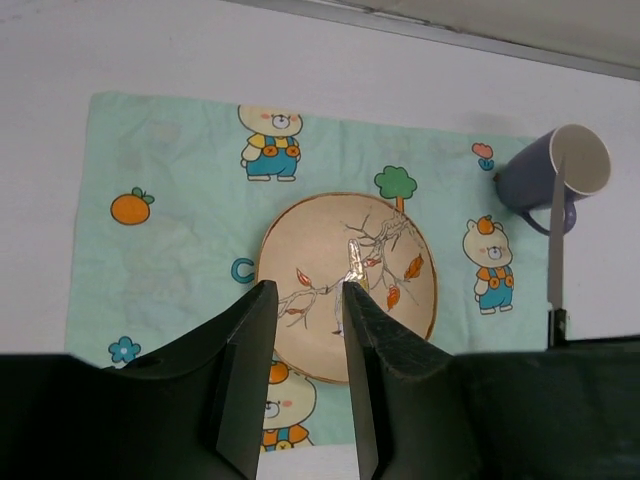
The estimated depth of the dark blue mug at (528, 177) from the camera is 17.2 inches.
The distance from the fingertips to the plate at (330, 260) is 10.4 inches.
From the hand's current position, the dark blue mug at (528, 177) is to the right.
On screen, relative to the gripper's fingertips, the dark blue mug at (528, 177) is higher.
